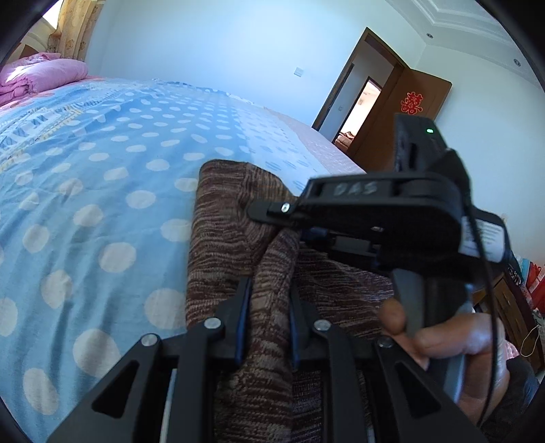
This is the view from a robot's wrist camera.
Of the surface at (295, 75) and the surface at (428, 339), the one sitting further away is the surface at (295, 75).
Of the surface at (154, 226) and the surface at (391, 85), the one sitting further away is the surface at (391, 85).
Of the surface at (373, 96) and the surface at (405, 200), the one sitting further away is the surface at (373, 96).
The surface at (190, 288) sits 103 mm from the camera.
